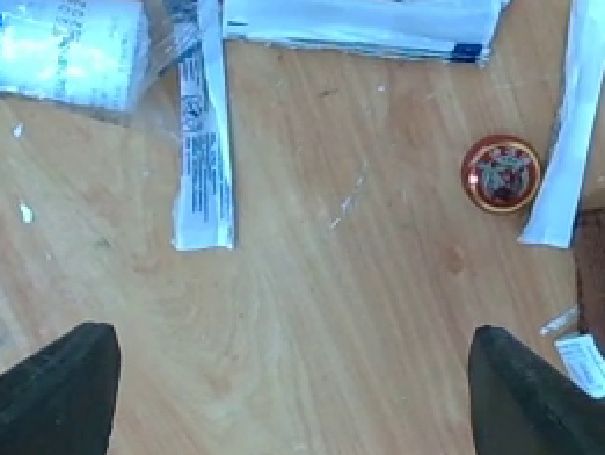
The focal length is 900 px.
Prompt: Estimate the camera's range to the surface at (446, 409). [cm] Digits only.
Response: 31.9

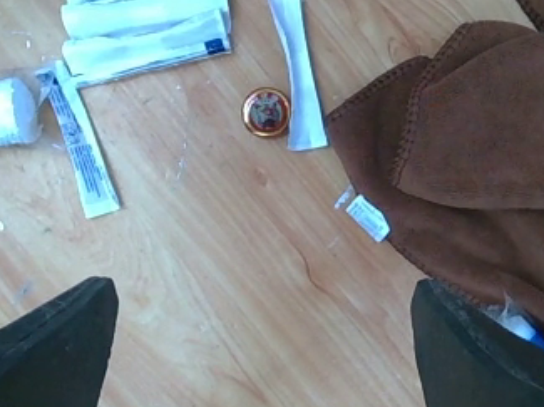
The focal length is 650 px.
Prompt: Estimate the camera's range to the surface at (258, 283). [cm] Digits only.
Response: 34.5

